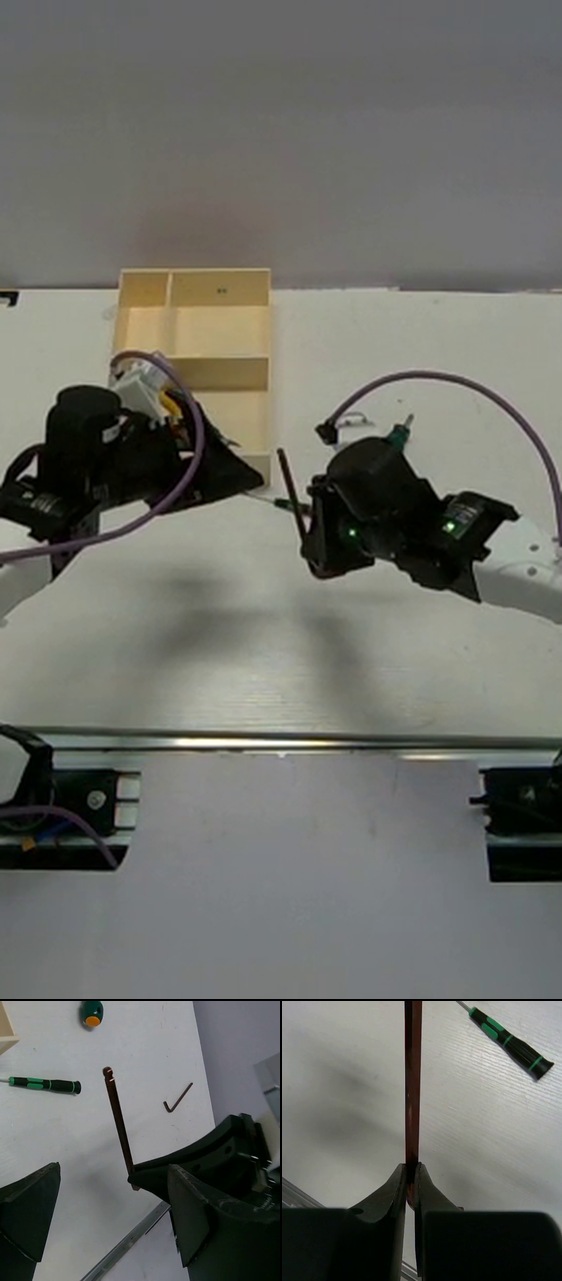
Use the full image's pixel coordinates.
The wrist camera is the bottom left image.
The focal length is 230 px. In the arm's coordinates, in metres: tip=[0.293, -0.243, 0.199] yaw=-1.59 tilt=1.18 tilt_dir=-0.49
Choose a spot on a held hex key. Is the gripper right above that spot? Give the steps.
Held hex key: pixel (118, 1123)
Going straight down, the gripper lands at: (5, 1165)
Error right in the picture ≈ 0.042 m
Error up in the picture ≈ 0.039 m
Picture right, in the arm's axes = (cos(yaw), sin(yaw)) = (cos(-1.59), sin(-1.59)) = (-0.019, -1.000)
Picture up, in the arm's axes = (-sin(yaw), cos(yaw)) = (1.000, -0.019)
Move = error right × picture right + error up × picture up = 0.042 × (-0.019, -1.000) + 0.039 × (1.000, -0.019) = (0.038, -0.043) m
Goal = tip + move = (0.293, -0.243) + (0.038, -0.043) = (0.331, -0.286) m
Distance to move = √(0.038² + (-0.043)²) = 0.057 m
Lined up (within 0.02 m)? 0.057 ≥ 0.02, so no
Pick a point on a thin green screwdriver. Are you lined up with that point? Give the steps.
Thin green screwdriver: pixel (46, 1084)
Going straight down, the gripper lands at: (5, 1165)
Error right in the picture ≈ 0.042 m
Error up in the picture ≈ 0.108 m
Picture right, in the arm's axes = (cos(yaw), sin(yaw)) = (cos(-1.59), sin(-1.59)) = (-0.019, -1.000)
Picture up, in the arm's axes = (-sin(yaw), cos(yaw)) = (1.000, -0.019)
Move = error right × picture right + error up × picture up = 0.042 × (-0.019, -1.000) + 0.108 × (1.000, -0.019) = (0.107, -0.044) m
Goal = tip + move = (0.293, -0.243) + (0.107, -0.044) = (0.400, -0.287) m
Distance to move = √(0.107² + (-0.044)²) = 0.116 m
Lined up (within 0.02 m)? 0.116 ≥ 0.02, so no
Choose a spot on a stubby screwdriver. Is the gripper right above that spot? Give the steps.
Stubby screwdriver: pixel (92, 1011)
Going straight down, the gripper lands at: (5, 1165)
Error right in the picture ≈ 0.099 m
Error up in the picture ≈ 0.228 m
Picture right, in the arm's axes = (cos(yaw), sin(yaw)) = (cos(-1.59), sin(-1.59)) = (-0.019, -1.000)
Picture up, in the arm's axes = (-sin(yaw), cos(yaw)) = (1.000, -0.019)
Move = error right × picture right + error up × picture up = 0.099 × (-0.019, -1.000) + 0.228 × (1.000, -0.019) = (0.226, -0.103) m
Goal = tip + move = (0.293, -0.243) + (0.226, -0.103) = (0.519, -0.346) m
Distance to move = √(0.226² + (-0.103)²) = 0.248 m
Lined up (within 0.02 m)? 0.248 ≥ 0.02, so no
